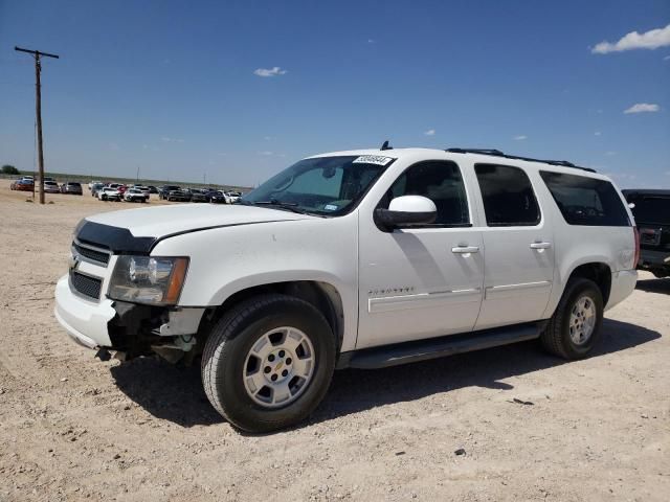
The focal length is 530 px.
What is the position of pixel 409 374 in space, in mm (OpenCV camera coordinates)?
(658, 1091, 4691)

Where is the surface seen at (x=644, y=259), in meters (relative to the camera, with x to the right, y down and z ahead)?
(5.97, 0.17, 10.30)

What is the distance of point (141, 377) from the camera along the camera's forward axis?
418 centimetres

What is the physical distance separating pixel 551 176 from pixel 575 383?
1.97 metres

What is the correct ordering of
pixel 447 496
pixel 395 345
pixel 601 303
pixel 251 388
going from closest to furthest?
pixel 447 496
pixel 251 388
pixel 395 345
pixel 601 303

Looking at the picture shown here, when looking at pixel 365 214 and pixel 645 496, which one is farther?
pixel 365 214

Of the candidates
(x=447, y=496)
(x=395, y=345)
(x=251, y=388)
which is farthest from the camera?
(x=395, y=345)

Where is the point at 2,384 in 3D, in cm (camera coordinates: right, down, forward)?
(-236, 95, 379)

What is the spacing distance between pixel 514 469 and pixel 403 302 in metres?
1.30

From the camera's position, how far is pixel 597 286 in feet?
18.2

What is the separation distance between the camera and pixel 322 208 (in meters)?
3.85

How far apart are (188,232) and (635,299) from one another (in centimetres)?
901

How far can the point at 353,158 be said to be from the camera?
4367mm

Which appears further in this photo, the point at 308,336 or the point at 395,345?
the point at 395,345

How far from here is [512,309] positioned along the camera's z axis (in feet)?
15.3

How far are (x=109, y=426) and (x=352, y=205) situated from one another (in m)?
2.13

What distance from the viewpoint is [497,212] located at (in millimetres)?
4574

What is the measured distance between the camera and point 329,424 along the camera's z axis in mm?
3600

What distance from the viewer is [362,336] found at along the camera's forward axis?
3.77 m

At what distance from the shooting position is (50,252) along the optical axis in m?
10.2

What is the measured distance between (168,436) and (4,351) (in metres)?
2.11

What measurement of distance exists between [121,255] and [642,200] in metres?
11.3
